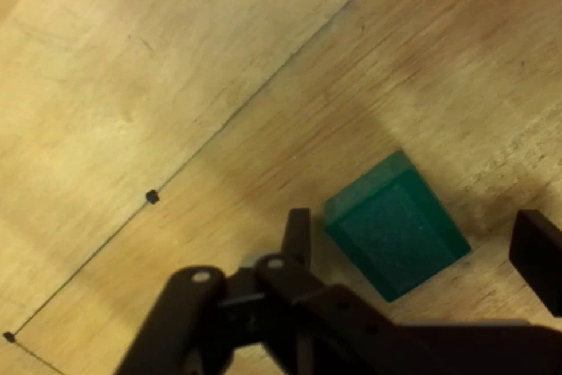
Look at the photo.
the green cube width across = 3.8 cm
